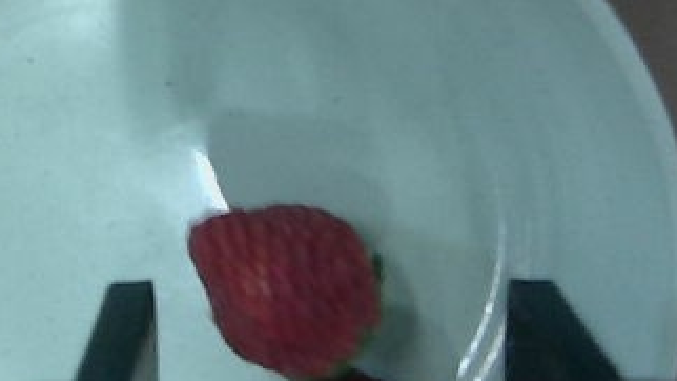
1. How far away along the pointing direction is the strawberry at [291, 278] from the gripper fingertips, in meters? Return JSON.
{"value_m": 0.034}
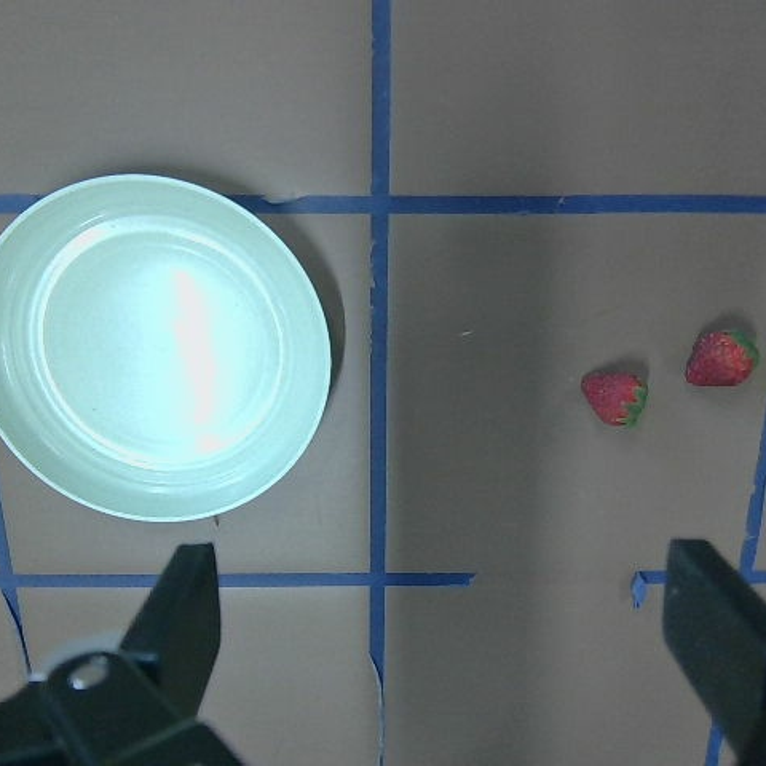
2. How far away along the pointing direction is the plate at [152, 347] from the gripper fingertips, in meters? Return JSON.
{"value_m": 0.272}
